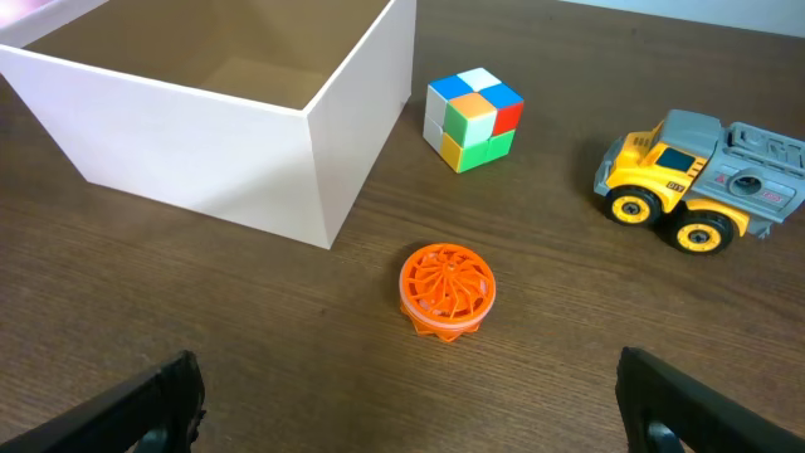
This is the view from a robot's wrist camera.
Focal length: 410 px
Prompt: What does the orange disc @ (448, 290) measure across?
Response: Approximately 5 cm.

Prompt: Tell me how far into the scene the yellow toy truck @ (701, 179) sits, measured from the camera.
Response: Approximately 24 cm.

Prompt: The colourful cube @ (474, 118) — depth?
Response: Approximately 27 cm.

